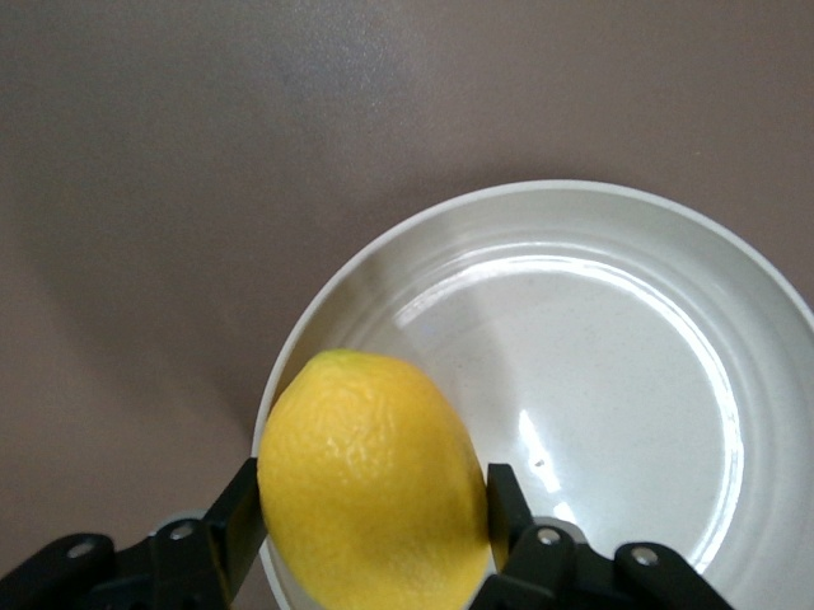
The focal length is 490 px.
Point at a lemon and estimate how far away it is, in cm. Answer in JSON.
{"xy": [372, 483], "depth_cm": 12.1}
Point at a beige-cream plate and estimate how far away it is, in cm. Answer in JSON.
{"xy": [763, 383], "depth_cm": 17.0}
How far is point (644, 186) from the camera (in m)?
0.179
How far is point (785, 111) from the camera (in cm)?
17.7
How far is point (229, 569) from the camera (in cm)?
11.8
